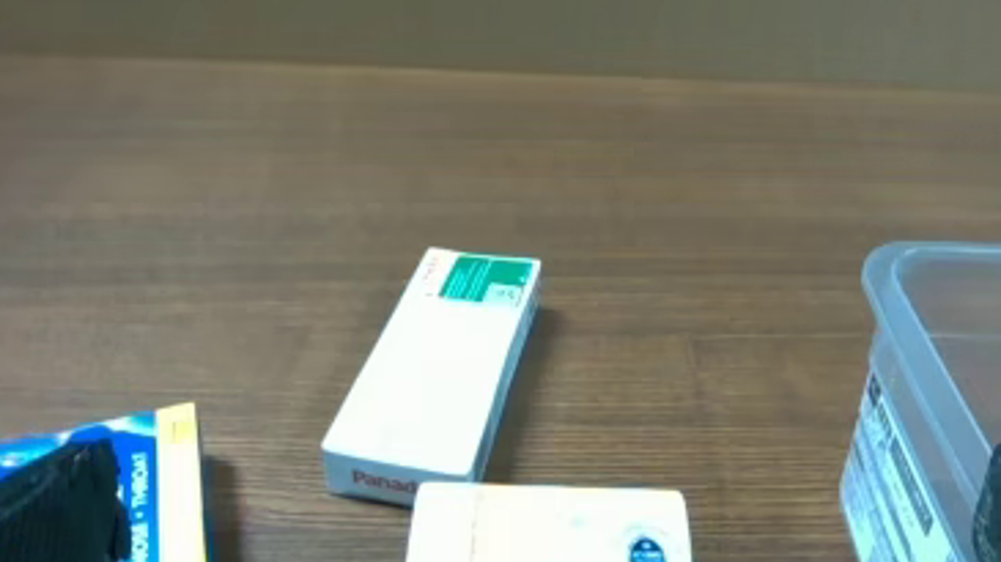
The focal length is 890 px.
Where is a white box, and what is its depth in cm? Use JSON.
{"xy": [418, 420], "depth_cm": 30.0}
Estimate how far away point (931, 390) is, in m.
0.218
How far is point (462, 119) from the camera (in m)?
0.554
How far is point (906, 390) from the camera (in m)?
0.228
